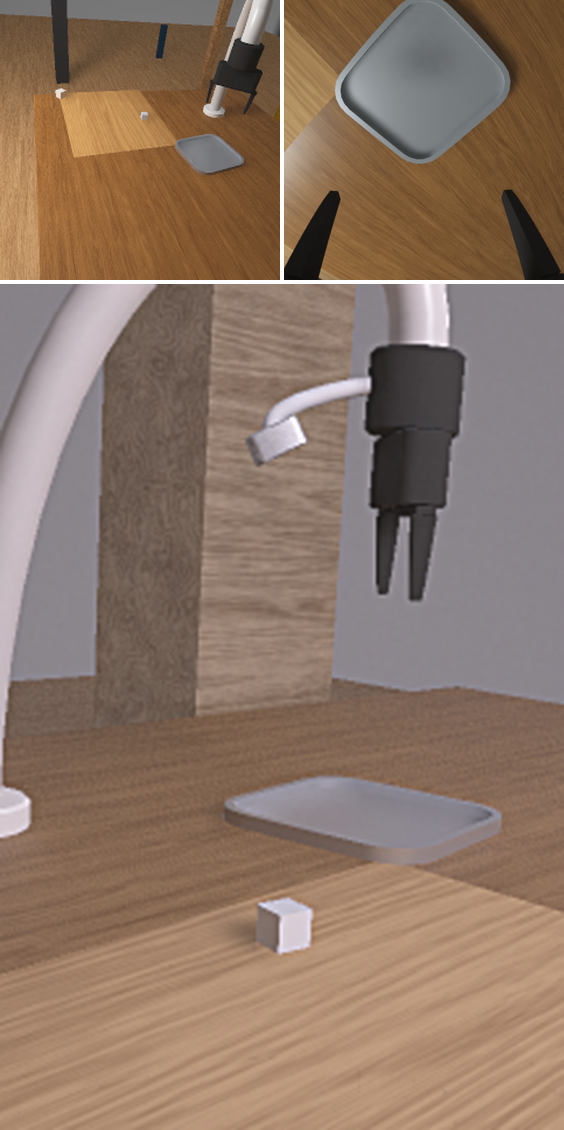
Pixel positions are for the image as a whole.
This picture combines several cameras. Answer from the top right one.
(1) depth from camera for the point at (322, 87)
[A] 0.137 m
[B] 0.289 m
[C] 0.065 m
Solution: [B] 0.289 m
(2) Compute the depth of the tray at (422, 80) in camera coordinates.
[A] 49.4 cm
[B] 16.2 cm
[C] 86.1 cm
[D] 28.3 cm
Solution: [D] 28.3 cm
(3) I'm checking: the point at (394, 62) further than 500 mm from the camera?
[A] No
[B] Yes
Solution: [A] No
